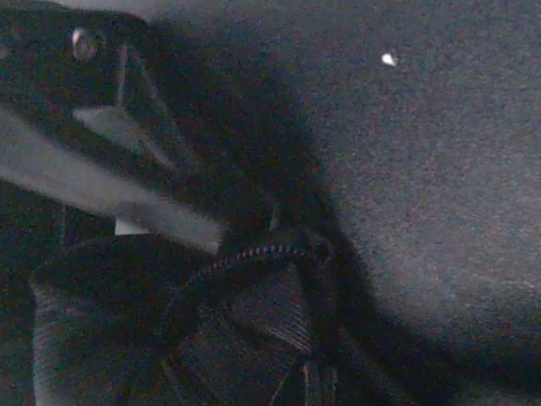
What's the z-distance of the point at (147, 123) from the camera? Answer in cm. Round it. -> 13 centimeters
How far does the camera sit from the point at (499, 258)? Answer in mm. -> 68 millimeters
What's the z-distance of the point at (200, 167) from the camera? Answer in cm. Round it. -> 11 centimeters
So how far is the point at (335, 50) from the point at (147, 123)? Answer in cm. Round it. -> 6 centimeters
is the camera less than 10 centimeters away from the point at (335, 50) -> Yep
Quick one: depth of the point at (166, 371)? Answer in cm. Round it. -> 10 centimeters
